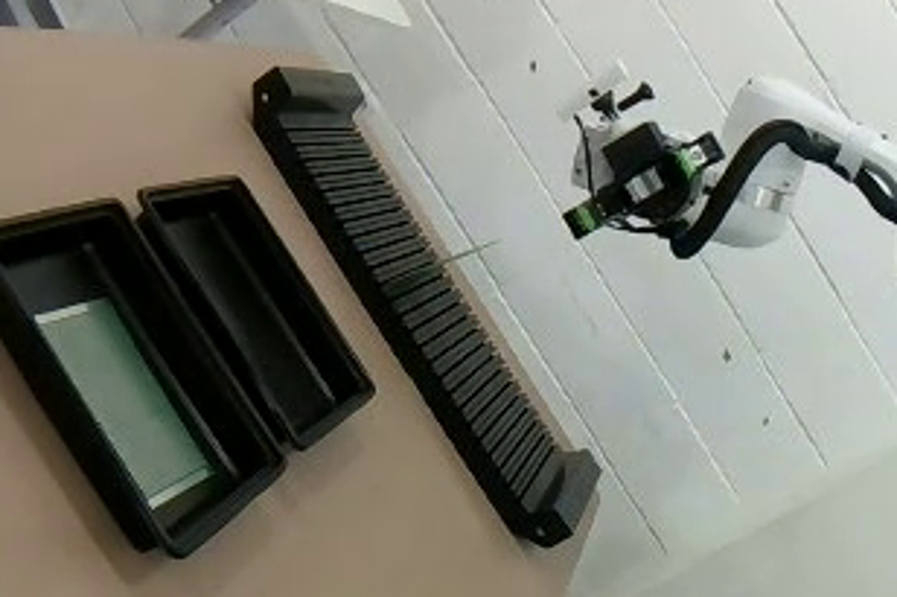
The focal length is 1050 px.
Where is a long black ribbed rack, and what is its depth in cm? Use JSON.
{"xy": [537, 481], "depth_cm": 92.9}
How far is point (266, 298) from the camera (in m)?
0.706
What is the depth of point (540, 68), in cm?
194.7
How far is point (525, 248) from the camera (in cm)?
203.0
